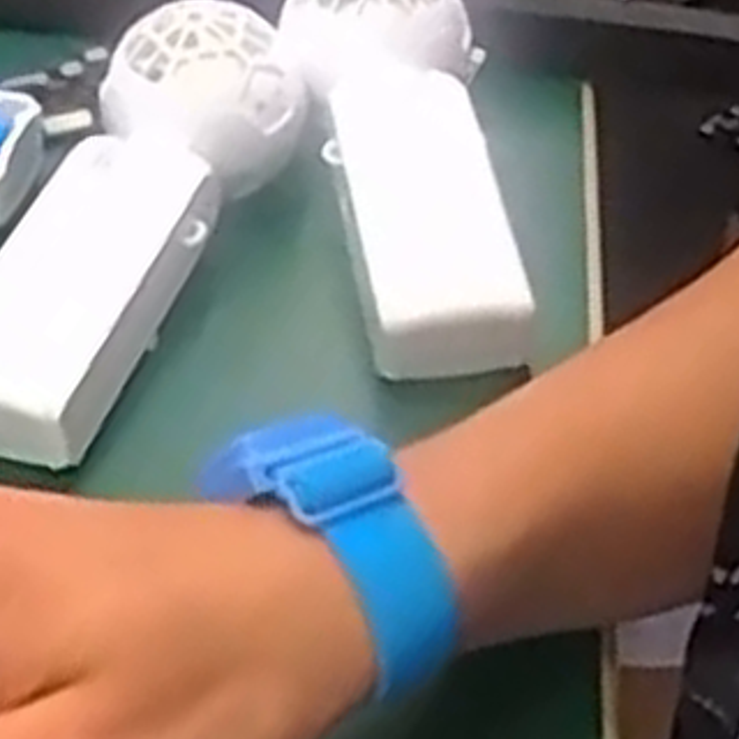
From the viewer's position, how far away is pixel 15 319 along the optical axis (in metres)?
0.46

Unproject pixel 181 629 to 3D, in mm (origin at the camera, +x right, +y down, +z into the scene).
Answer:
(-34, 46, 303)

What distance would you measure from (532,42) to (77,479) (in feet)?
0.82

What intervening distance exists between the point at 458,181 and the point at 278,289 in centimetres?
6.8

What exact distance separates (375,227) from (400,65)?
66 millimetres

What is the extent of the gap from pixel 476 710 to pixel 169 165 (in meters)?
0.19

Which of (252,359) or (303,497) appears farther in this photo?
(252,359)

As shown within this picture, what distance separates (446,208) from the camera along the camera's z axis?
1.599ft

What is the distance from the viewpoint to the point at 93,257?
0.47 m

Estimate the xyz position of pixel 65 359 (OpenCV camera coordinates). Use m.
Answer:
(-0.080, -0.003, 0.443)

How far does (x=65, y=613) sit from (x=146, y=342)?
7.10 inches

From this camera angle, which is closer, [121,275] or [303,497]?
[303,497]

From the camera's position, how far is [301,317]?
521 mm

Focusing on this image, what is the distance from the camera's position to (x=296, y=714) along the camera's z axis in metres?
0.31

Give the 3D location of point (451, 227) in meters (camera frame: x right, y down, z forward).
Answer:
(0.024, -0.041, 0.482)

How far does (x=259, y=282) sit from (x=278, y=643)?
0.712 feet

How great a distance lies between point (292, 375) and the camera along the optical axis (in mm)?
513

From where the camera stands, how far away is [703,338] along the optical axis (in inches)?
16.25

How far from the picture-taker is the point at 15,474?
17.40 inches

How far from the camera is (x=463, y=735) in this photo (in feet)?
1.26
